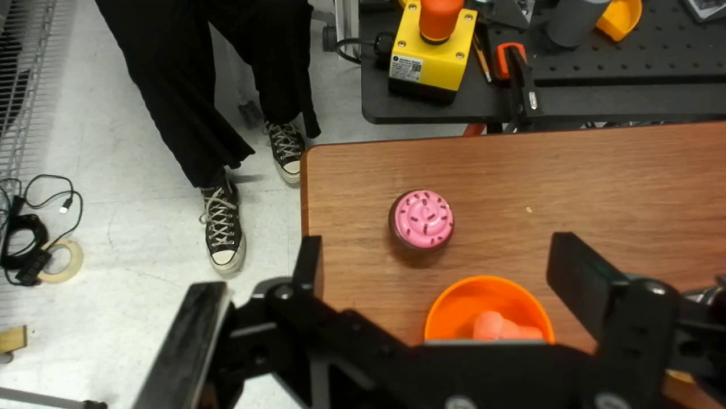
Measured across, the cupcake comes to 4.7 cm.
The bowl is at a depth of 32.4 cm.
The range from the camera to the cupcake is 30.0 cm.
